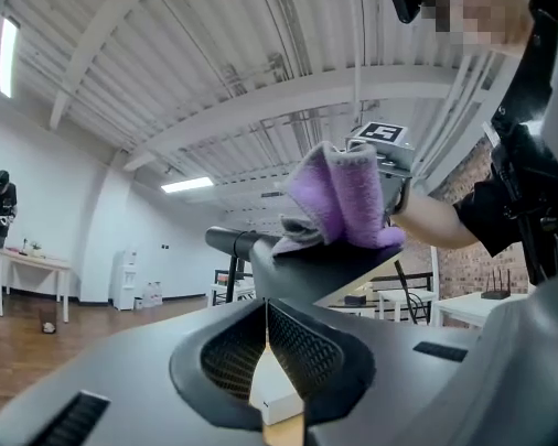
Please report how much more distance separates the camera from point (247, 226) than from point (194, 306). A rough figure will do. roughly 1.9 m
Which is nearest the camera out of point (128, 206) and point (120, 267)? point (120, 267)
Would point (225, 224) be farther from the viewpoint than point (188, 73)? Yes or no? yes
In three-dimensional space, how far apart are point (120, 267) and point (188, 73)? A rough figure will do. roughly 3.3 m
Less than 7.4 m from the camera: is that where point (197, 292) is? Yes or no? yes
